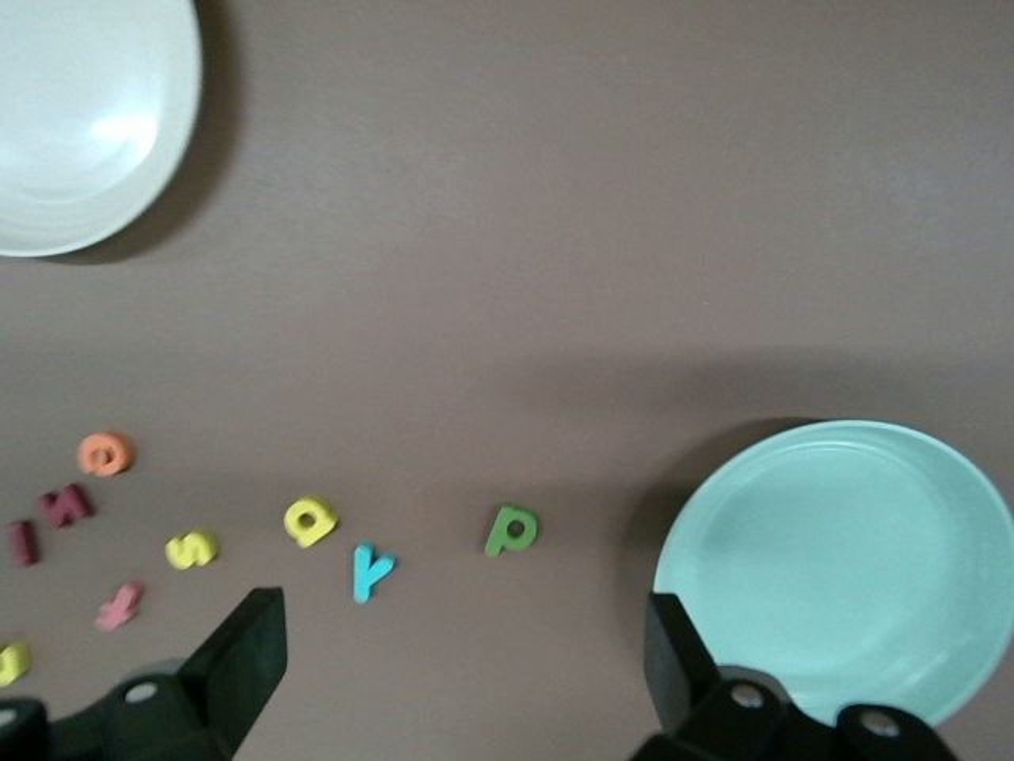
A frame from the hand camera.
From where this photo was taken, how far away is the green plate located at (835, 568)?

About 35.3 centimeters

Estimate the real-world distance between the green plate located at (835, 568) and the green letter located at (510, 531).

About 19.0 centimeters

